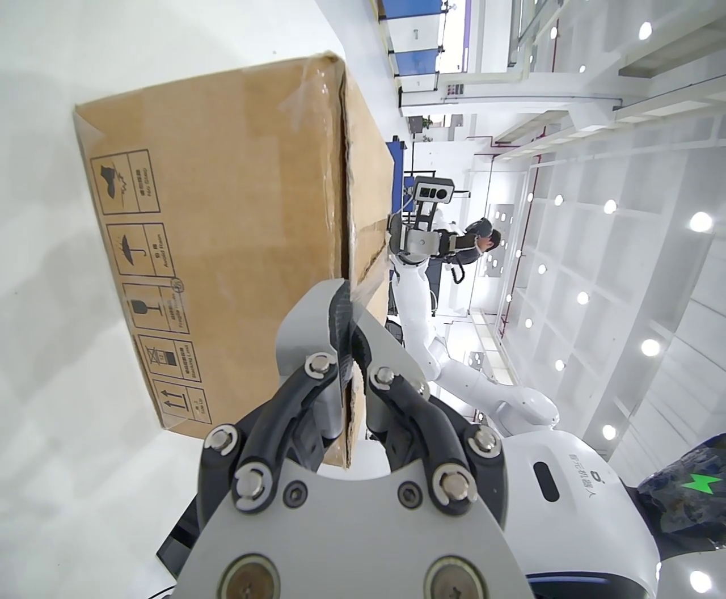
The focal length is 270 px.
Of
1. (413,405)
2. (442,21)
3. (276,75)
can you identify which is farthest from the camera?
(442,21)

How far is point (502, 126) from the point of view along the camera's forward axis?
24.688 ft

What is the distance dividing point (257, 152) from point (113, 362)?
17.1 centimetres

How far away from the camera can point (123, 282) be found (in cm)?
17.2

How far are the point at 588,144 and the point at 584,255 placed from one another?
8.602ft

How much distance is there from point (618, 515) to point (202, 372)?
1.989 feet

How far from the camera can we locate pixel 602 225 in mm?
5343

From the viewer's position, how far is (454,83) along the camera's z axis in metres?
6.402

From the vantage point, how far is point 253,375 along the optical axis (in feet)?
0.585

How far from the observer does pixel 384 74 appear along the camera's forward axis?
5.218 m

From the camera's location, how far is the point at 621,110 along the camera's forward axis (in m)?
4.809

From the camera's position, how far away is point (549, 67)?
6025mm

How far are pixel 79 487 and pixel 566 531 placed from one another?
0.573 meters

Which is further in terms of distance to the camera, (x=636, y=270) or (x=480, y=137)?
(x=480, y=137)

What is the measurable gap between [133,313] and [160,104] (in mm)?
131

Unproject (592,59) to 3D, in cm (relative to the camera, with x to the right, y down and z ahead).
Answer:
(496.5, -514.8, 497.1)

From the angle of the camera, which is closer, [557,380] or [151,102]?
[151,102]

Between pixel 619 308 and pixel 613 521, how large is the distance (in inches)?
258.11

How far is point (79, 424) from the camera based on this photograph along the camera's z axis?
0.157 m

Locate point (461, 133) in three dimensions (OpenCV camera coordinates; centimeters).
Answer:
(309.8, -498.7, 759.1)

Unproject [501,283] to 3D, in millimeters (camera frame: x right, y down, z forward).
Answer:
(4427, -710, 8058)

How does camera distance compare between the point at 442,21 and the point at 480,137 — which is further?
the point at 480,137

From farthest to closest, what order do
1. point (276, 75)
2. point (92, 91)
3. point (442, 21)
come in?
point (442, 21) → point (92, 91) → point (276, 75)
